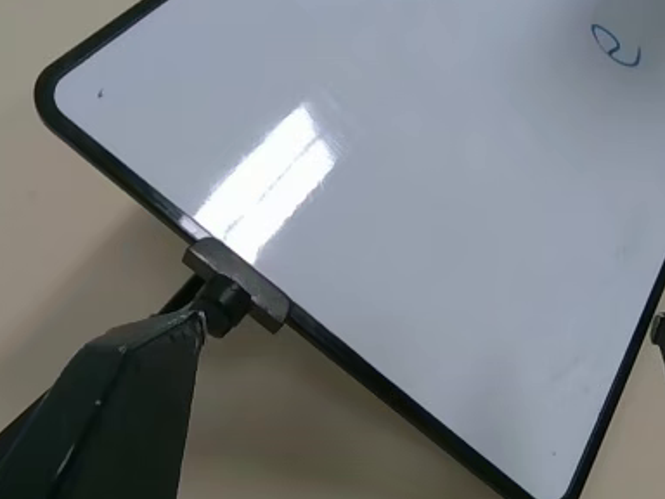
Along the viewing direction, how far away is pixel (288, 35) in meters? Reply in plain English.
The estimated depth of pixel (288, 35) from the camera is 0.227 m.
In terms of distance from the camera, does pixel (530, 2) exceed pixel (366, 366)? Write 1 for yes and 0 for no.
1
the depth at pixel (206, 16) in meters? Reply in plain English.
From the lens, pixel (206, 16) is about 0.217 m away.
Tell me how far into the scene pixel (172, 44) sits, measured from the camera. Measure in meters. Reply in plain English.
Pixel (172, 44) appears at a camera distance of 0.209 m.
